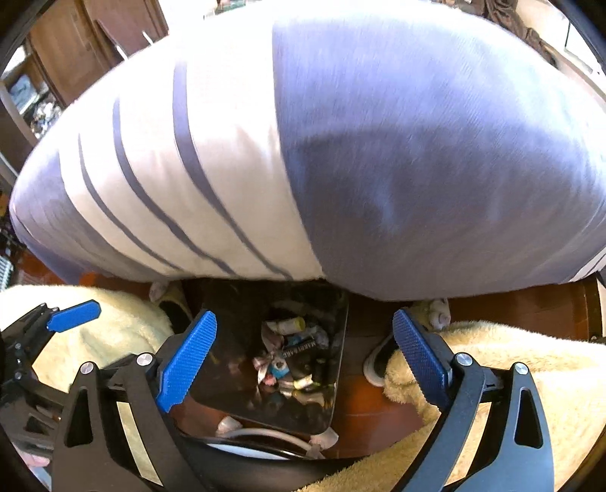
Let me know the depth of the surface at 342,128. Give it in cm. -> The surface at 342,128 sits about 8.1cm away.
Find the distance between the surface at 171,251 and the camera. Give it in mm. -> That's 183mm.
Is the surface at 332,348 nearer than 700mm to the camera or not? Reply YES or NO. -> YES.
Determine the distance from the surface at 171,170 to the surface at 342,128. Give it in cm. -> About 8.7cm, straight-line.
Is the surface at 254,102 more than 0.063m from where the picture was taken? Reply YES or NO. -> YES.
